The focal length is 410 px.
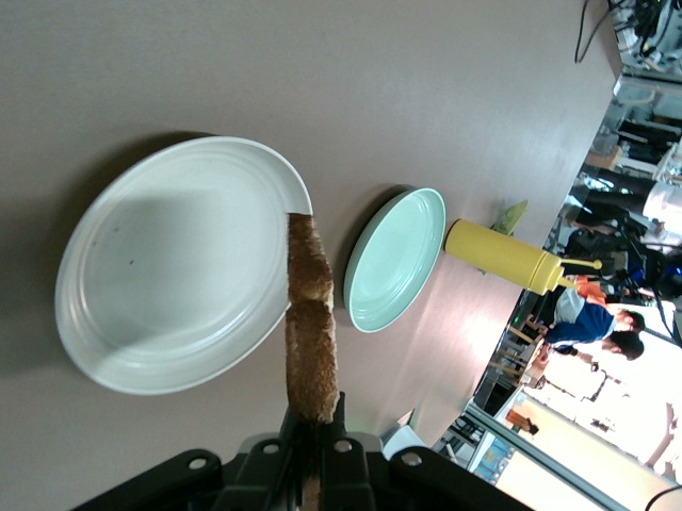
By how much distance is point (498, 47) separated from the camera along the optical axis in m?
0.56

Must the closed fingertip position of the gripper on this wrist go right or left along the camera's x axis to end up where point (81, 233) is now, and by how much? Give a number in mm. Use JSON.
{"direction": "left", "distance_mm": 137}

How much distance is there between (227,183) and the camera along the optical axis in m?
0.31

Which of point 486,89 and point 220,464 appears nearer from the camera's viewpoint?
point 220,464

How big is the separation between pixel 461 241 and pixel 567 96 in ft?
1.60

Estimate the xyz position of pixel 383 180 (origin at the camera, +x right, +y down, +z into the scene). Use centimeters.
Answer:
(4.5, -9.2, 47.6)

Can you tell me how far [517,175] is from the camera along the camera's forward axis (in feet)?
2.80

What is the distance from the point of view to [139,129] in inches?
9.75

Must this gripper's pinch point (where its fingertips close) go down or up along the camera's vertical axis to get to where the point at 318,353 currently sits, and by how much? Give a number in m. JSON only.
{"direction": "up", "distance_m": 0.032}

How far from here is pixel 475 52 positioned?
0.52 meters

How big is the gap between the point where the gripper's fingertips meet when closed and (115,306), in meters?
0.18

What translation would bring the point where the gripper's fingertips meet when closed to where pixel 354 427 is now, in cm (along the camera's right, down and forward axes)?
(2.8, 23.9, 57.7)

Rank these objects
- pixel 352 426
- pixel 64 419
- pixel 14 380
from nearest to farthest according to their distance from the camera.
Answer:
1. pixel 14 380
2. pixel 64 419
3. pixel 352 426

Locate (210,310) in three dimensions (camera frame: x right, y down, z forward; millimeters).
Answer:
(-112, 42, 346)

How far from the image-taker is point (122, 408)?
1.062 feet

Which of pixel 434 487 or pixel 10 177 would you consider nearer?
pixel 434 487

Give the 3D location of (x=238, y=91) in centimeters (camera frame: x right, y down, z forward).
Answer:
(-7.4, -11.8, 28.7)

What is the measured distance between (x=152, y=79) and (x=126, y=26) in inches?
1.15

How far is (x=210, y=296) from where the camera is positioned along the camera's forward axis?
1.116ft

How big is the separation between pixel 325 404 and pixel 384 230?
15.60 inches

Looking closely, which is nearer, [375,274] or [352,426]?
[375,274]

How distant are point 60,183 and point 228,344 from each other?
0.19 m

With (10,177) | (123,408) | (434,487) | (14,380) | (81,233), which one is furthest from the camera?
(123,408)

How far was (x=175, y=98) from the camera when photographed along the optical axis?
25.6cm

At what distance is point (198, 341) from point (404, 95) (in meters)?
0.32

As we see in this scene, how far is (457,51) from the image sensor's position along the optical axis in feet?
1.59

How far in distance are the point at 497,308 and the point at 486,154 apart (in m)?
0.70
